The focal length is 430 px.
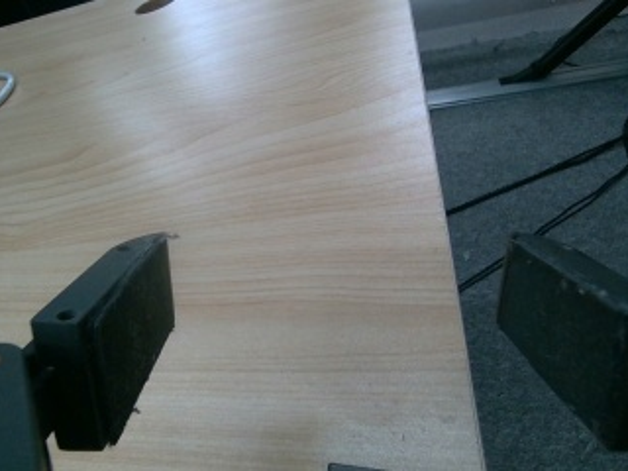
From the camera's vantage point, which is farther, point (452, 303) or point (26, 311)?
point (26, 311)

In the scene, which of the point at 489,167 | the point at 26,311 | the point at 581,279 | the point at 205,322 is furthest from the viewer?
the point at 489,167

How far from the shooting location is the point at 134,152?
0.798 ft

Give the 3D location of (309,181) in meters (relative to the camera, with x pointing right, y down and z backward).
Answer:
(-0.002, -0.024, -0.188)

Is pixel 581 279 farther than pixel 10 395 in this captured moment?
Yes

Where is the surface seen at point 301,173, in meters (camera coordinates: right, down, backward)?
(-0.006, -0.028, -0.193)

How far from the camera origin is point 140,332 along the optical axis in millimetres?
82

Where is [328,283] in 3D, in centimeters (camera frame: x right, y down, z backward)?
(0.5, 1.7, -15.0)

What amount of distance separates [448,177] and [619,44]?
69.3cm

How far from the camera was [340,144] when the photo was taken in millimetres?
200

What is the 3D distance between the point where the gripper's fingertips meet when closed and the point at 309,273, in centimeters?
4.3

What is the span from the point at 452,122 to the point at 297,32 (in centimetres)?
109.6

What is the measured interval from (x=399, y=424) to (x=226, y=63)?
26.1cm

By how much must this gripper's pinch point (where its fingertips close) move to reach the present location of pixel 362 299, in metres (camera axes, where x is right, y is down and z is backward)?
(0.010, 0.015, -0.030)

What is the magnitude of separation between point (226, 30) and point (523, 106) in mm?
1156

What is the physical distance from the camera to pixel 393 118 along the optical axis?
0.665 ft

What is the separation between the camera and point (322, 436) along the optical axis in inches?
4.60

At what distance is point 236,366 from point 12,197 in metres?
0.196

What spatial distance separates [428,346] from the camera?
126 mm

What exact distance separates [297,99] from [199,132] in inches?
2.30

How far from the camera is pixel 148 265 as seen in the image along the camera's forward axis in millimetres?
86

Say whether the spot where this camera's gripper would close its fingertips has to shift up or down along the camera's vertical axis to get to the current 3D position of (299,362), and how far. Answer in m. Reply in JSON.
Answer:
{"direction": "down", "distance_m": 0.033}

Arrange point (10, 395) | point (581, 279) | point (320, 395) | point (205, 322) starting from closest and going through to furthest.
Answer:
1. point (10, 395)
2. point (581, 279)
3. point (320, 395)
4. point (205, 322)

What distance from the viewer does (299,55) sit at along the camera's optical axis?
10.76 inches

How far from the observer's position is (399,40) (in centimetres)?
25.4

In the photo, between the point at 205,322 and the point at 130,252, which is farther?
the point at 205,322

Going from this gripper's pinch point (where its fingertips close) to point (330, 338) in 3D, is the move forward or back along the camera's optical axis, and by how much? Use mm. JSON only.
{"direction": "forward", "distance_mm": 23}
